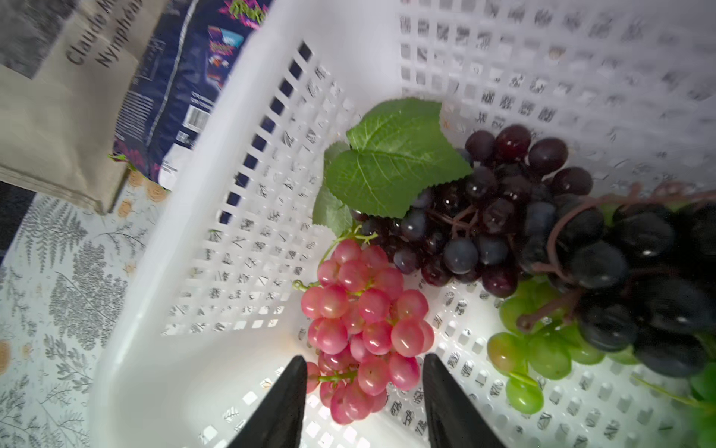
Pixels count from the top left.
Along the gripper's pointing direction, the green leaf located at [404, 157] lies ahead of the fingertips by 75 millimeters.
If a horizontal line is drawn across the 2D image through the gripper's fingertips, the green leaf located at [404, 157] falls above it.
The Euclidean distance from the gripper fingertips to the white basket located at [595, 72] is 154 millimeters.
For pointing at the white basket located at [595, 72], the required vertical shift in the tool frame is up.
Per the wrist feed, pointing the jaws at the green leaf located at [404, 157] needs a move up.
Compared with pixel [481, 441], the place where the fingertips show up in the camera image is higher.
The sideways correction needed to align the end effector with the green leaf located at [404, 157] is 22 millimeters to the right.
